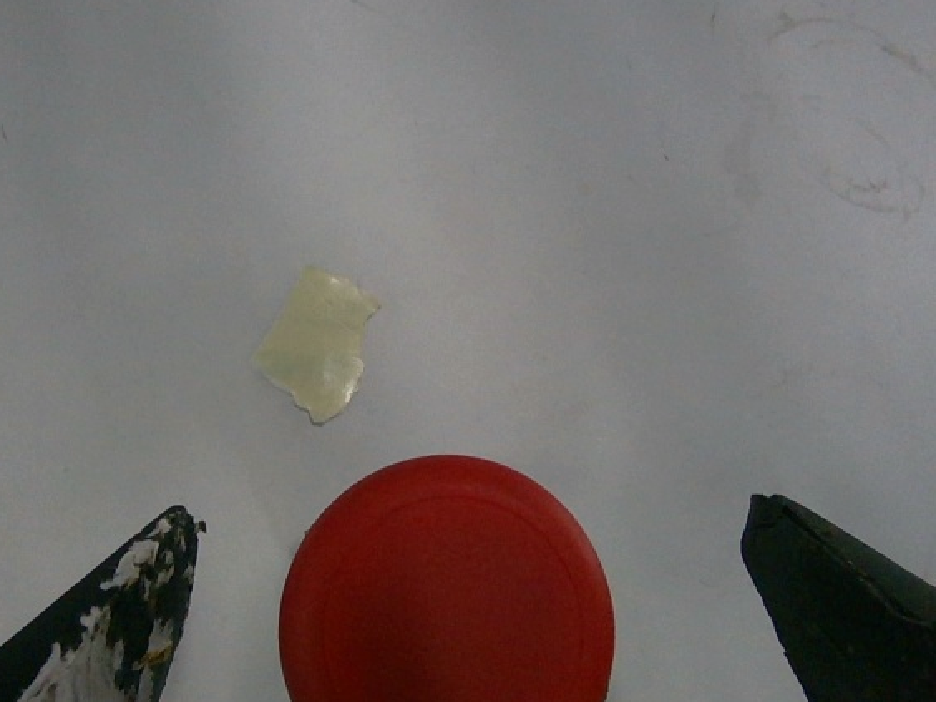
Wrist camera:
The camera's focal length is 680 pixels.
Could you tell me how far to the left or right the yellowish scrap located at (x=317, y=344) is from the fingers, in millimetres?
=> left 31
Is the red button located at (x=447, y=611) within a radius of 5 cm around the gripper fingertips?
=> yes
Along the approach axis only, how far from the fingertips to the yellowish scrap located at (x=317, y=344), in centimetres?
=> 6.0
